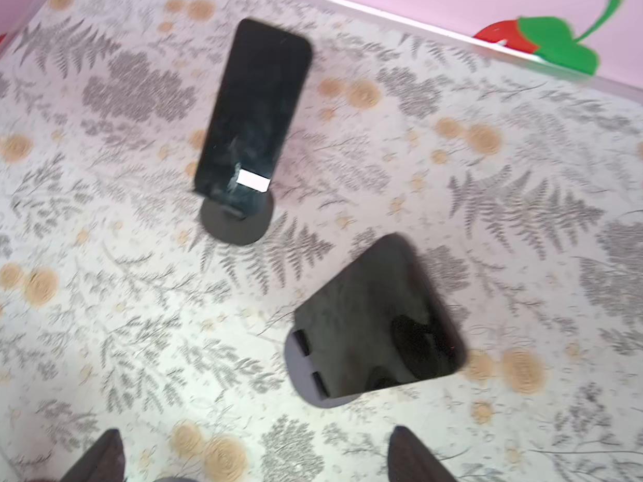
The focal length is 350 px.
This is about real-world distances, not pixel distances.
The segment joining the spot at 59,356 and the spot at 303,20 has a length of 50 cm.
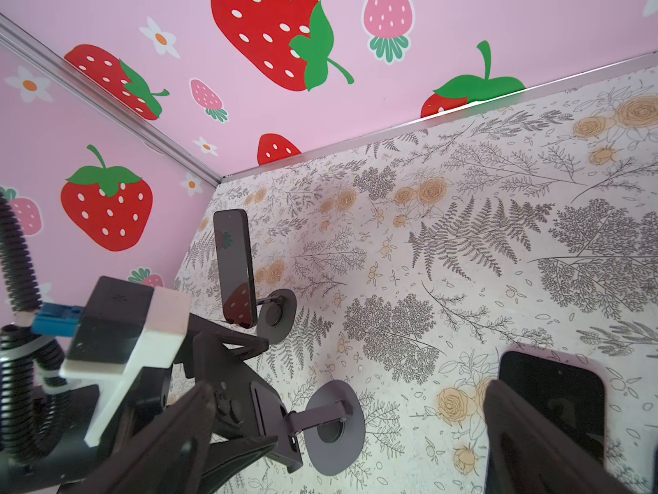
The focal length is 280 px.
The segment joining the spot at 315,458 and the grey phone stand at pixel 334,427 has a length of 4 cm.
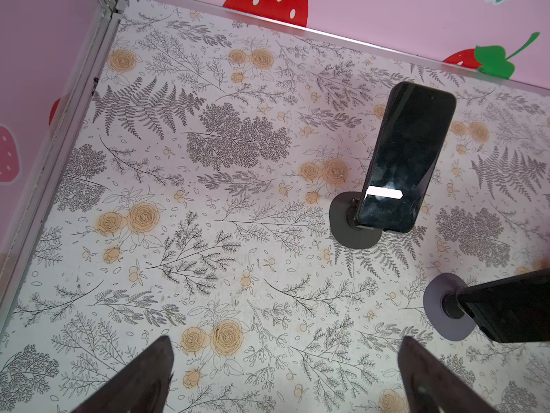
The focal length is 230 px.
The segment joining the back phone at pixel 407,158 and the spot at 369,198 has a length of 6 cm.
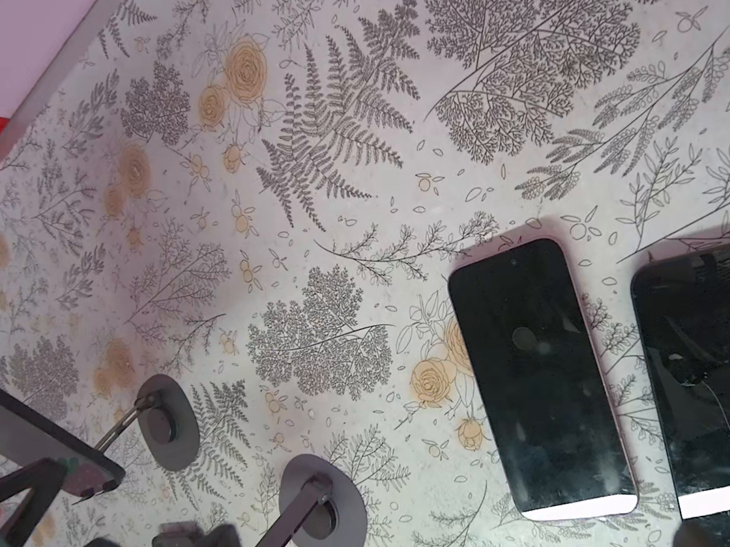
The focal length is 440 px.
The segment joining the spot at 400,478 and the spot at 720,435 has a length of 20 cm.
